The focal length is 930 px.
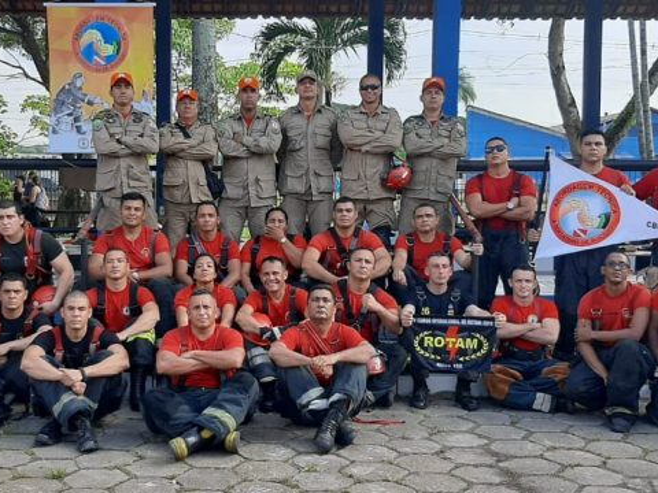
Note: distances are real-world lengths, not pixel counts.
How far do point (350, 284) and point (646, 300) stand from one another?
177 centimetres

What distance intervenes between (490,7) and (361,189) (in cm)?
461

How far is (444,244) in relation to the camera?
6.57 meters

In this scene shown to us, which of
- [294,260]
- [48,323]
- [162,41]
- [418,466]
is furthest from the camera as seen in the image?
[162,41]

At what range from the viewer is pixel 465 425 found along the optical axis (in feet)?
17.6

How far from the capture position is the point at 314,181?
6895mm

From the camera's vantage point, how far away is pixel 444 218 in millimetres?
6898

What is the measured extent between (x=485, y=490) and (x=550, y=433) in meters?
1.13

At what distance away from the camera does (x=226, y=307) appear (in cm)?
565

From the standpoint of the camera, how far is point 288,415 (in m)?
5.25

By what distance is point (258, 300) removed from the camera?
578 centimetres

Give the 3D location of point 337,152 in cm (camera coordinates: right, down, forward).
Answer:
(6, -71, 703)

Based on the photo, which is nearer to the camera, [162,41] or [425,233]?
[425,233]

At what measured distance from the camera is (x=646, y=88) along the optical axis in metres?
15.5

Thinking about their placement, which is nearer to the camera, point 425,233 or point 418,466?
point 418,466

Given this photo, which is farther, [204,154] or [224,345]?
[204,154]

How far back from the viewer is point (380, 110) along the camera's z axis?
6823 millimetres

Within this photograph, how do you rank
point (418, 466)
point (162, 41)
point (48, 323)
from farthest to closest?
point (162, 41), point (48, 323), point (418, 466)

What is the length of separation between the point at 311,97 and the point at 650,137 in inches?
444

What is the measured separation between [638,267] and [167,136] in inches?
177

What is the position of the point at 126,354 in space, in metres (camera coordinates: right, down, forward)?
(-1.15, 0.61, 5.21)

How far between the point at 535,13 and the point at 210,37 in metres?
5.14

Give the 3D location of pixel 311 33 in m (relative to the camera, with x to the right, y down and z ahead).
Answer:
(-0.34, -4.17, 18.14)
